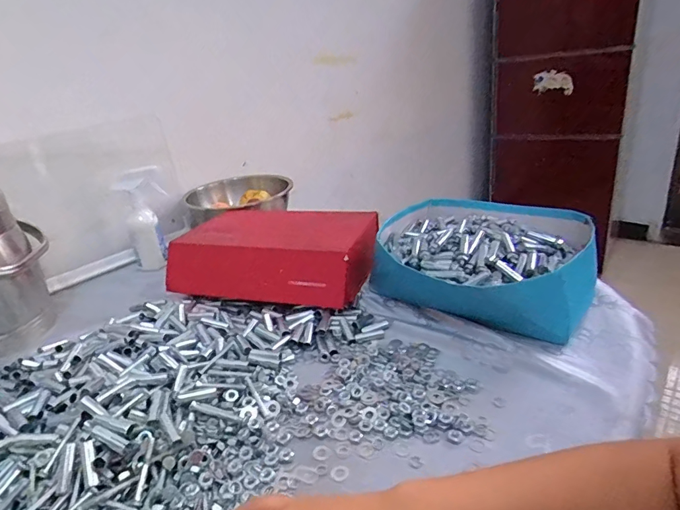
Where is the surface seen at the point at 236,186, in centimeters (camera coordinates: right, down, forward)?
(-23.8, -15.7, 101.9)

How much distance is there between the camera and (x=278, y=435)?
0.442 meters

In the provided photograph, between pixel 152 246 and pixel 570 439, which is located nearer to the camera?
pixel 570 439

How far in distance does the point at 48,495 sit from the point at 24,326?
1.275 feet

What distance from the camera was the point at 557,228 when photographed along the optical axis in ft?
2.227

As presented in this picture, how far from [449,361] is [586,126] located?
5.493 ft

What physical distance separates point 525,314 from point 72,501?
0.490m

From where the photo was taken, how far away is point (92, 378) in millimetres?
504

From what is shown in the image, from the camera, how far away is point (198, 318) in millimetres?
628

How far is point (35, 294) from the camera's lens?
704 mm

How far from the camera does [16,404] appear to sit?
482 mm

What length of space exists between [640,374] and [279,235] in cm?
50.9

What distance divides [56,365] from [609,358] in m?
0.663

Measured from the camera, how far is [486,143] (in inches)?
86.21

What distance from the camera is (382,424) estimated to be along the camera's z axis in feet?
1.444

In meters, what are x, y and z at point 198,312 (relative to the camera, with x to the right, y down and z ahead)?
(-0.205, 0.084, 0.640)

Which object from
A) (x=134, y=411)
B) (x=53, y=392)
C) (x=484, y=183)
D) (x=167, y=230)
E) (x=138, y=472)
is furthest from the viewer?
(x=484, y=183)

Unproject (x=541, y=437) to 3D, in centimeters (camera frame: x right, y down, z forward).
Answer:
(18.9, 17.0, 41.4)

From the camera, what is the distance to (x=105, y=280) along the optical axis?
2.742 feet

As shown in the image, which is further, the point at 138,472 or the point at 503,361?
the point at 503,361

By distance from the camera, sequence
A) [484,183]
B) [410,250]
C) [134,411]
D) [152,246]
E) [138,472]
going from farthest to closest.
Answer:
[484,183]
[152,246]
[410,250]
[134,411]
[138,472]

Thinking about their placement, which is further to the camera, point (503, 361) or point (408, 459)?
point (503, 361)

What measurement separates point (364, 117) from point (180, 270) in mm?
1224
